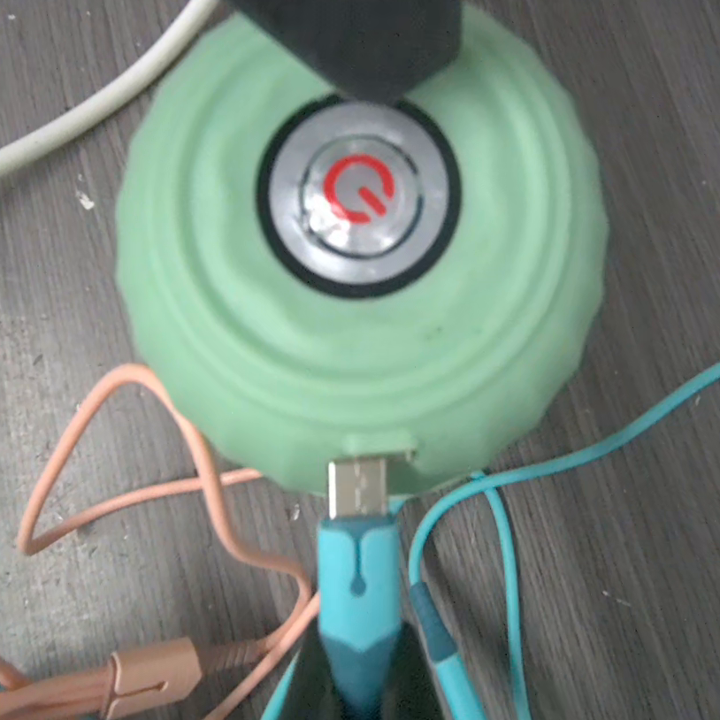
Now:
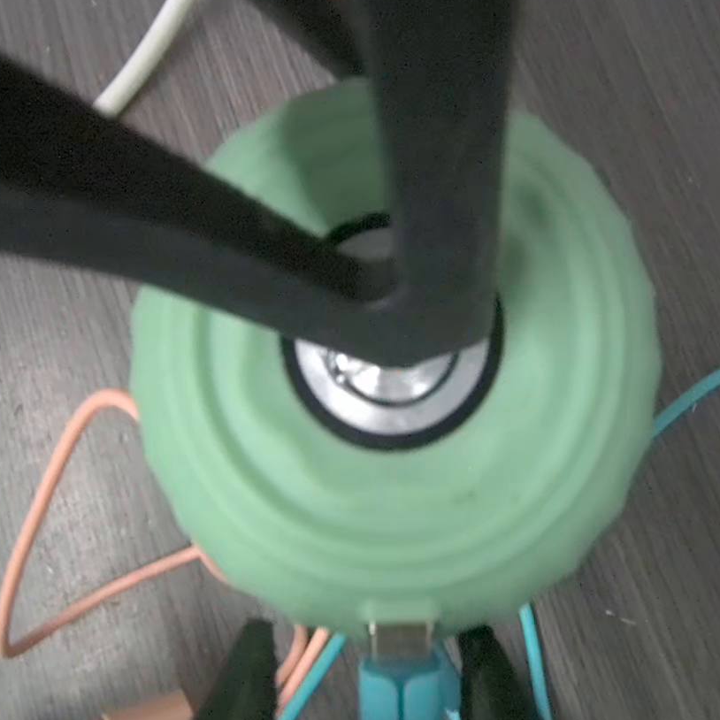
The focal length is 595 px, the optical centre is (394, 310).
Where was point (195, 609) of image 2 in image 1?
[201, 567]
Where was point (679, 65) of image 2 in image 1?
[698, 74]
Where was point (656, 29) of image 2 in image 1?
[678, 38]
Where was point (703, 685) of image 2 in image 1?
[693, 667]
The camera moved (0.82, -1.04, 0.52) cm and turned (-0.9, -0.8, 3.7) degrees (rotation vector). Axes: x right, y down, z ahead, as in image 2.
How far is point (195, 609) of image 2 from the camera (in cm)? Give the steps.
In image 1: (201, 567)
Lens distortion: small, but non-square pixels can throw off triangulation
Estimated depth: about 17.6 cm
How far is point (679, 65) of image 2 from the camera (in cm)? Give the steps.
In image 1: (698, 74)
Lens distortion: small, but non-square pixels can throw off triangulation
Estimated depth: about 19.8 cm
